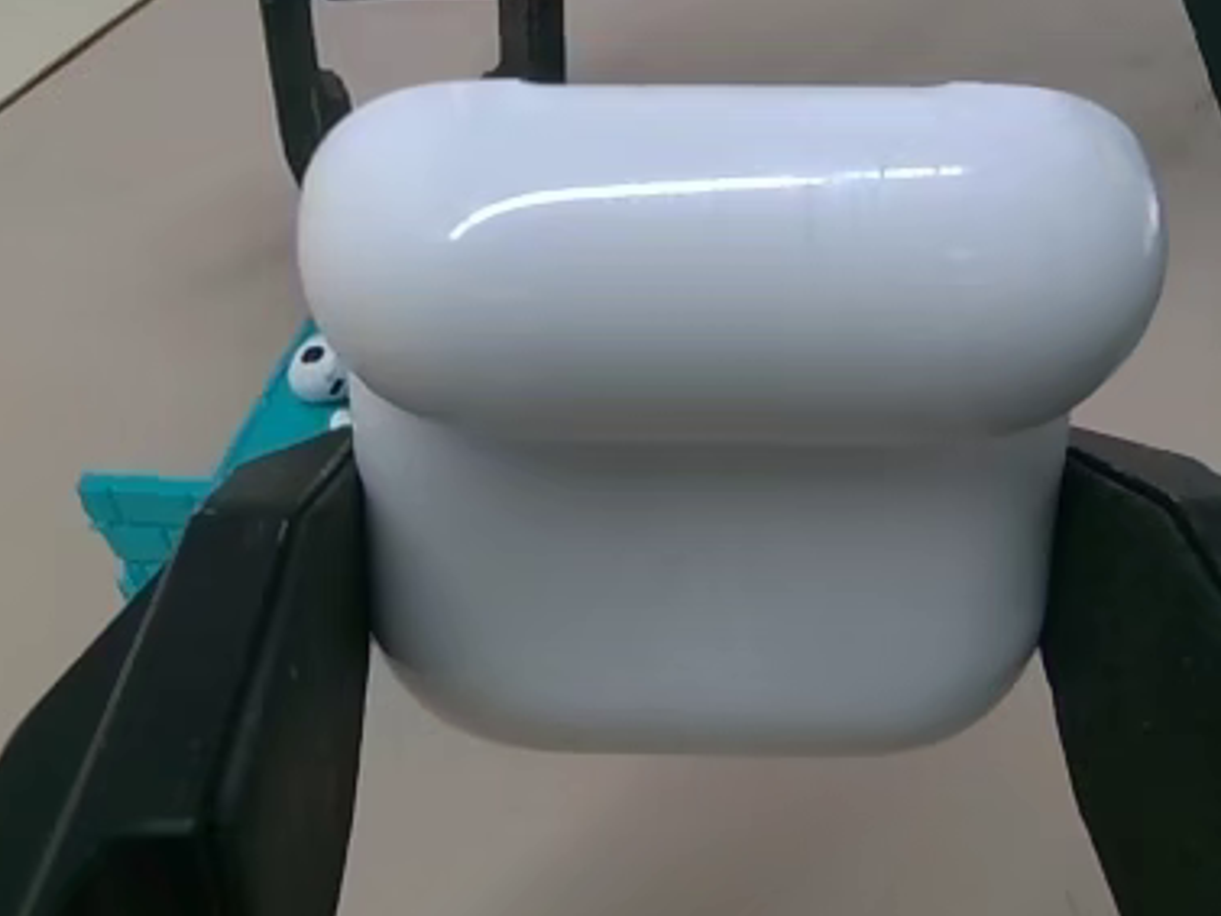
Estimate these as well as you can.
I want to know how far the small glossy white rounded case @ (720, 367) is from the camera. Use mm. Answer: 72 mm
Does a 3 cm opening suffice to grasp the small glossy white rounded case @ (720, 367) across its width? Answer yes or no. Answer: No
